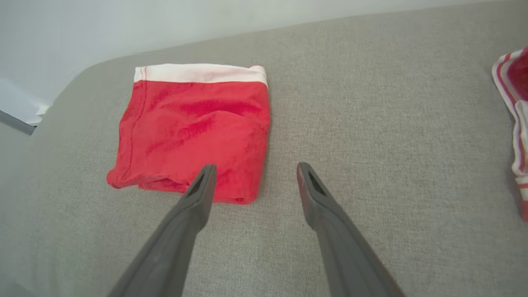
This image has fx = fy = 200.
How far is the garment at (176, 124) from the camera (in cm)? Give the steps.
Physical size ≈ 16.8 cm
Edge pixels: (121, 117), (267, 138)
Size in pixels = √((267 - 121)² + (138 - 117)²) = 148 px
Distance = focal length × physical size / size in pixels = 200 × 16.8 / 148 = 22.7 cm
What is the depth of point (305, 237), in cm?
17.8
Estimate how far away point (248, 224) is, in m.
0.196
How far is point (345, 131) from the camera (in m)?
0.206
